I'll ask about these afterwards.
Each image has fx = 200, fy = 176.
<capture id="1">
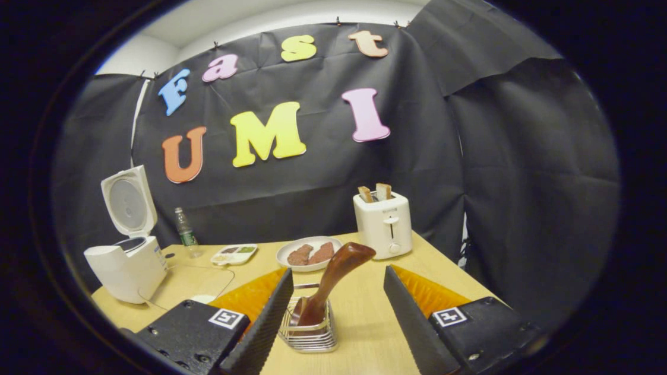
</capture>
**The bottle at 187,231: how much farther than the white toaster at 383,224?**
5.1 in

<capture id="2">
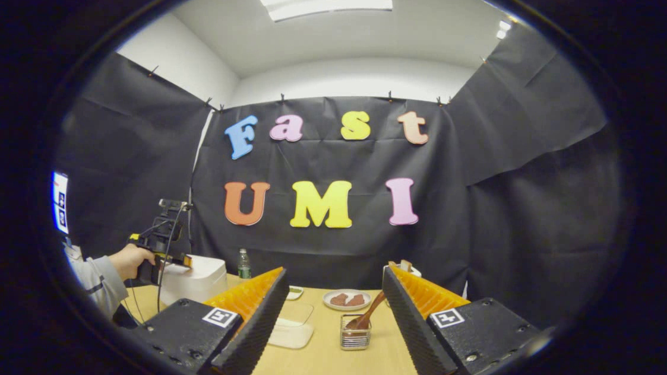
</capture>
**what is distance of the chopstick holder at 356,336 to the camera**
12.5 in

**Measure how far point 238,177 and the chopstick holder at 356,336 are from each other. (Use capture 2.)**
47.9 in

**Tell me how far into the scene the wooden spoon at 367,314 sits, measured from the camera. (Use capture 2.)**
14.8 in

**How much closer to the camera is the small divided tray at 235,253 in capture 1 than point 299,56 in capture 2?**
52.4 in

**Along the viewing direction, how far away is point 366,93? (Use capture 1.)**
31.1 in

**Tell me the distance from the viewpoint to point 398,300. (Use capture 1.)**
4.1 in

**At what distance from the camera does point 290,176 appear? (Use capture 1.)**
32.3 in

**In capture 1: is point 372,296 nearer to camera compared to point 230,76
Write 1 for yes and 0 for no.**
1

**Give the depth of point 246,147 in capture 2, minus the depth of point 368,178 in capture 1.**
16.5 in

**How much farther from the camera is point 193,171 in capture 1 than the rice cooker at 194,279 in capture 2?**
16.3 in

